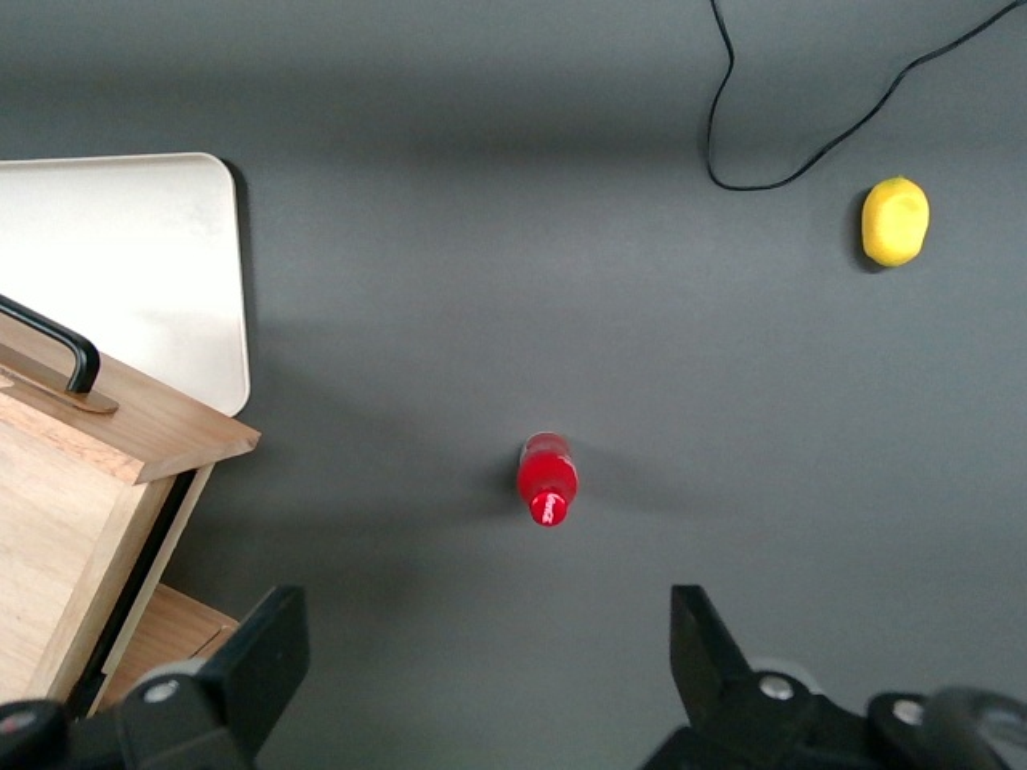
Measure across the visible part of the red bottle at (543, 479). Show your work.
Physical size ~ 5.0 cm
Edges: (517, 479), (578, 479)
Size in pixels = 578 - 517 = 61 px
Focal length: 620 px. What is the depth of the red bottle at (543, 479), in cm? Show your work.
Distance = focal length * physical size / size in pixels = 620 * 5.0 / 61 = 50.8 cm
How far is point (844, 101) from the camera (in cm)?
60.0
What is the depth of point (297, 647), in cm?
13.8
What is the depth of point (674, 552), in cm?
64.6
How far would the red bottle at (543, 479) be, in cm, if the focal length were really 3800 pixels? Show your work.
Distance = focal length * physical size / size in pixels = 3800 * 5.0 / 61 = 311.5 cm
